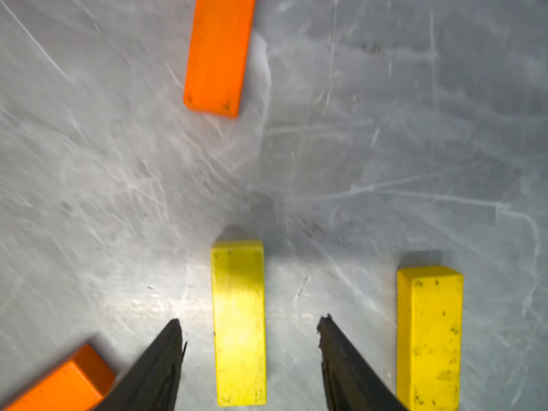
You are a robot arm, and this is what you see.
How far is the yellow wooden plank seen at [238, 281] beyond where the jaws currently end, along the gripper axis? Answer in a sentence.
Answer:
In the gripper's forward direction, the gap from the tips to the yellow wooden plank measures 3.3 cm.
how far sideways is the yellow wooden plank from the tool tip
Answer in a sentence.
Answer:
With respect to the gripper tips, the lateral displacement of the yellow wooden plank is 0.8 cm to the left.
